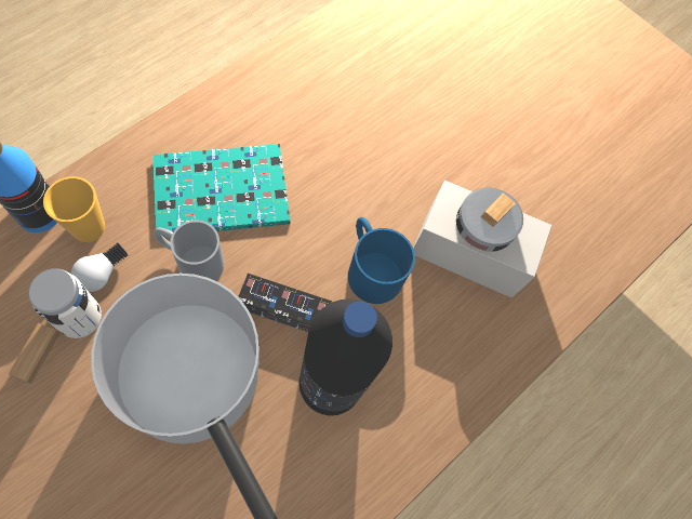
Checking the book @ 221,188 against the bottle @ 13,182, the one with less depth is the bottle.
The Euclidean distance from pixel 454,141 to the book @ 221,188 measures 394mm.
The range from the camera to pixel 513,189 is 993mm.
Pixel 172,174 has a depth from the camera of 922mm.
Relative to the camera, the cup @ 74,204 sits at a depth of 862mm.
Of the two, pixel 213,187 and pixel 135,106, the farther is pixel 135,106.
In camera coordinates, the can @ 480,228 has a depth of 818mm.
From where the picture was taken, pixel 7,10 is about 2016mm away.
